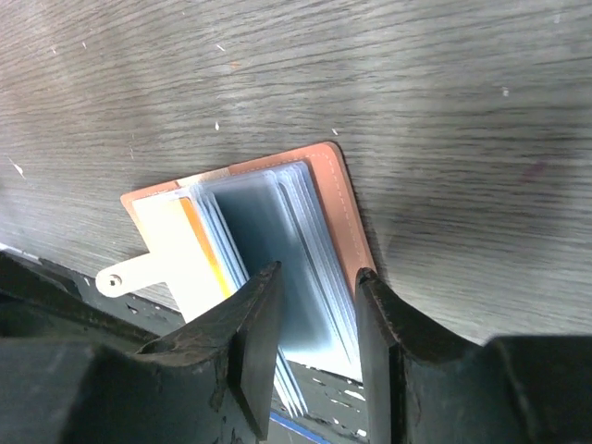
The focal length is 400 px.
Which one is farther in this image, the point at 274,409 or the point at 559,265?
the point at 274,409

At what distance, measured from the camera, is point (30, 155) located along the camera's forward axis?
32.4cm

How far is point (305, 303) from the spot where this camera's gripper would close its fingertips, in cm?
2.8

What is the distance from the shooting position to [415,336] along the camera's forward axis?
0.259ft

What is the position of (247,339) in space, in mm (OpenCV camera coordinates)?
(-10, 24, 82)

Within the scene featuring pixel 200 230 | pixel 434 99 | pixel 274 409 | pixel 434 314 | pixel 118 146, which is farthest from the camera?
pixel 274 409

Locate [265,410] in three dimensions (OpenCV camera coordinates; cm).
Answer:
(-0.8, 5.0, 10.6)

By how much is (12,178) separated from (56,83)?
17.8 centimetres

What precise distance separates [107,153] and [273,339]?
0.592 feet

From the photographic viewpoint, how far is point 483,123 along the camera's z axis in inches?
4.20

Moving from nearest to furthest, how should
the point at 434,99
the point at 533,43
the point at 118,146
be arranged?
the point at 533,43
the point at 434,99
the point at 118,146

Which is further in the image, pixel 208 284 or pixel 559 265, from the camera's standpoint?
pixel 208 284

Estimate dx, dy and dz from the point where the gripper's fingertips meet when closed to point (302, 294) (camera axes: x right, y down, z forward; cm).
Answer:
(-0.5, 1.1, 2.2)

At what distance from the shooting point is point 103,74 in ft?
0.695

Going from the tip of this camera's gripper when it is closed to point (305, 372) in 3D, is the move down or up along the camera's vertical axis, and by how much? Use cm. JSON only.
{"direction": "down", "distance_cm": 6.2}

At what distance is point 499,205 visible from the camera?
0.113 meters

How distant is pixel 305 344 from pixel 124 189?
0.151 m

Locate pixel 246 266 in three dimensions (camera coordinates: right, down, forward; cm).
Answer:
(-2.2, 2.1, 18.6)

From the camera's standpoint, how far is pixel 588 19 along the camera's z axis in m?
0.083

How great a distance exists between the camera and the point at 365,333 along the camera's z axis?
0.106 meters

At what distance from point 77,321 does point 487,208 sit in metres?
0.143

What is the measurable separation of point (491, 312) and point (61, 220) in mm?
342

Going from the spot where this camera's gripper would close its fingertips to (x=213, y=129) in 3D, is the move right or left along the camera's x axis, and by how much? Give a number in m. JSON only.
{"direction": "left", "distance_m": 0.044}

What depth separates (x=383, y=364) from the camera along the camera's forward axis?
0.077 metres

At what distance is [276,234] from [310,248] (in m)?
0.017

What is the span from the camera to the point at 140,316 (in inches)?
13.33
